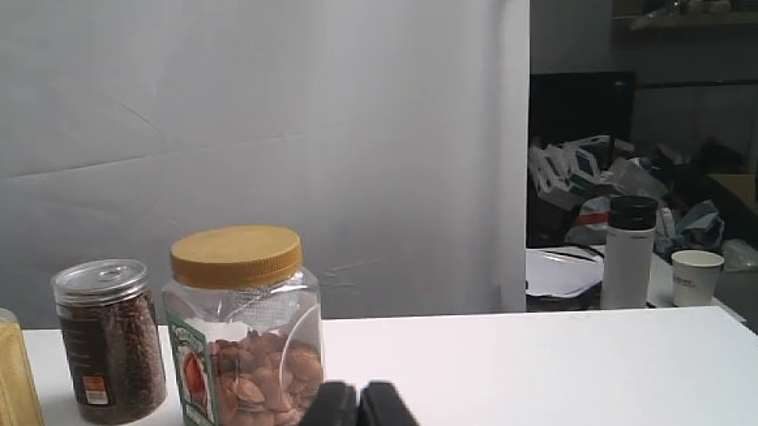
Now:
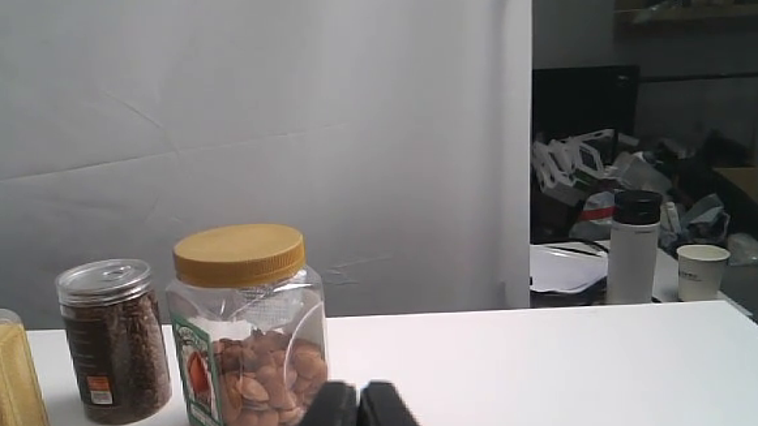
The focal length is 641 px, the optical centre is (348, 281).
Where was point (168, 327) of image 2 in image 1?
[165, 328]
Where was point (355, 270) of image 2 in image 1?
[351, 272]
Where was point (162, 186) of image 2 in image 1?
[159, 187]
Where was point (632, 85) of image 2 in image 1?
[628, 91]
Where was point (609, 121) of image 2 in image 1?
[606, 127]
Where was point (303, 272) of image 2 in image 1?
[300, 274]
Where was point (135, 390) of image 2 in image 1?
[130, 390]
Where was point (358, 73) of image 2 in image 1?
[356, 76]
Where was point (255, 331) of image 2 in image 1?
[251, 332]
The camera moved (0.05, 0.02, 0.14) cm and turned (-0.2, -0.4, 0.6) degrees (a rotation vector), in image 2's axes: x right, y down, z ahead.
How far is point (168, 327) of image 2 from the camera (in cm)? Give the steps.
In image 1: (165, 328)
Lens distortion: small
Corrected for the turn = (165, 328) rotated by (0.2, 0.4, -0.6) degrees = (170, 328)
Disparity in x = 170 − 168 = 2 px, too small to triangulate
Depth ≈ 70.9 cm
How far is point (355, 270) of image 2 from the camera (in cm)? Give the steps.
In image 1: (351, 272)
Lens distortion: small
Corrected for the turn = (351, 272) rotated by (0.2, 0.4, -0.6) degrees = (355, 270)
Disparity in x = 355 − 355 = 0 px, too small to triangulate
Depth ≈ 97.5 cm
